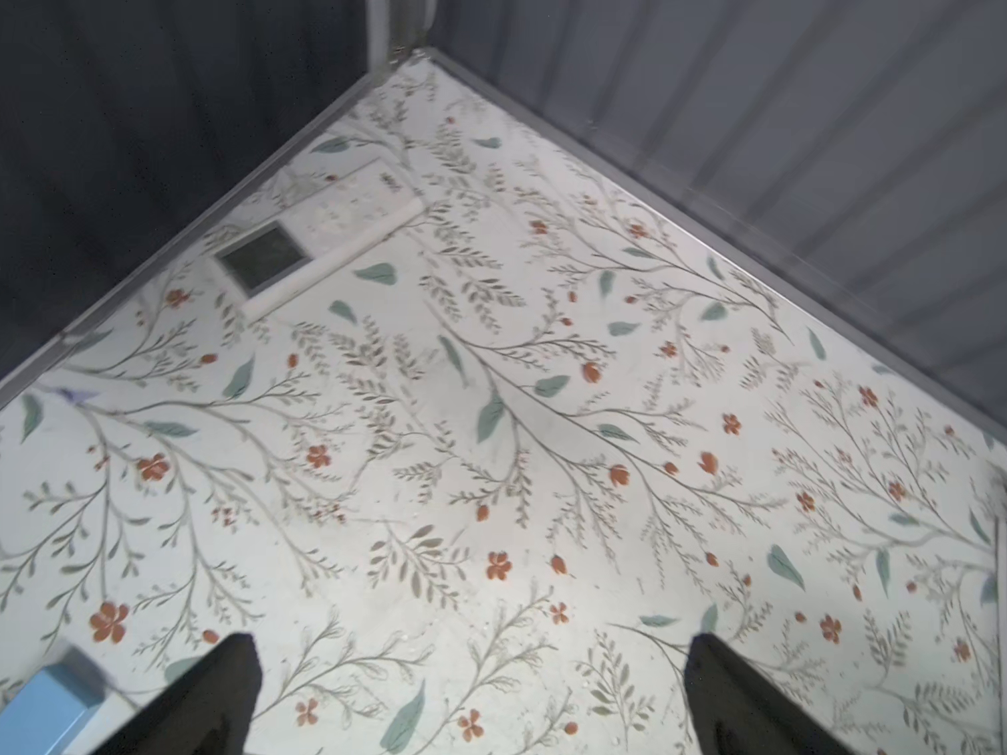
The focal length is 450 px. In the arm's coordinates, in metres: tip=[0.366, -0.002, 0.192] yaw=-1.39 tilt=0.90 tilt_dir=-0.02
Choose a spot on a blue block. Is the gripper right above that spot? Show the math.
Blue block: pixel (22, 742)
Going straight down, the gripper lands at: (395, 626)
Gap right in the image ≈ -0.162 m
Gap up in the image ≈ -0.041 m
Image right, in the arm's axes = (cos(yaw), sin(yaw)) = (cos(-1.39), sin(-1.39)) = (0.180, -0.984)
Image up, in the arm's axes = (-sin(yaw), cos(yaw)) = (0.984, 0.180)
Move = gap right × image right + gap up × image up = -0.162 × (0.180, -0.984) + (-0.041) × (0.984, 0.180) = (-0.070, 0.152) m
New position = tip + move = (0.366, -0.002) + (-0.070, 0.152) = (0.296, 0.150) m
Distance to move = √((-0.070)² + 0.152²) = 0.167 m
Lined up (within 0.02 m)? 0.167 ≥ 0.02, so no
